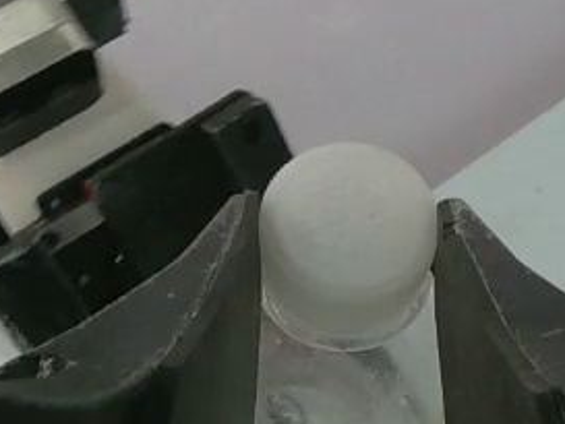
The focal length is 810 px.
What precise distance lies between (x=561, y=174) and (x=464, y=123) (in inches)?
6.68

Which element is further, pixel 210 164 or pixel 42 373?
pixel 210 164

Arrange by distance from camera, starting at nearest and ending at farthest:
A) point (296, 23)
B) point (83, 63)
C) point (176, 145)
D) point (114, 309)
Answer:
point (114, 309), point (83, 63), point (176, 145), point (296, 23)

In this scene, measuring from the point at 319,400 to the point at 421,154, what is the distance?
77.3cm

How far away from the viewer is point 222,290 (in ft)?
0.329

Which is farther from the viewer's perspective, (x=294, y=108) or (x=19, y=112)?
(x=294, y=108)

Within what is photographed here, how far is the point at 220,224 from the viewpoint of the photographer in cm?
12.7

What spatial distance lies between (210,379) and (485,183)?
2.625 ft

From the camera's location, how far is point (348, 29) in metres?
0.853

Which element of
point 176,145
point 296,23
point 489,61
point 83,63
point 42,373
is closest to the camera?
point 42,373

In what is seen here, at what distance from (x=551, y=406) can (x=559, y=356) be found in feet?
0.057

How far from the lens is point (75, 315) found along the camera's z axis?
25.1 cm

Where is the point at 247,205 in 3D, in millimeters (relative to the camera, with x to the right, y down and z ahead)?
(-6, -1, 136)

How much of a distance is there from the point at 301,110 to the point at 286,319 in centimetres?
74.5

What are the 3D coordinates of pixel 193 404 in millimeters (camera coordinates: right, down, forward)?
(-9, 19, 84)

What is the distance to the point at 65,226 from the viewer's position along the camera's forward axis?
0.827ft

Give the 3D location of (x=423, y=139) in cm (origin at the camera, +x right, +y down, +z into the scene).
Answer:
(16.5, -8.5, 93.9)

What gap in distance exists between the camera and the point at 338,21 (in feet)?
2.773

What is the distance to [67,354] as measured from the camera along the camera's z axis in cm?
8.2

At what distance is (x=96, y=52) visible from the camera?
248mm

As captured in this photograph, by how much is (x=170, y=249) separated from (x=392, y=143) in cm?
68.0

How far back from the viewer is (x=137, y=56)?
0.803 m

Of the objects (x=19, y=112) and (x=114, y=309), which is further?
(x=19, y=112)
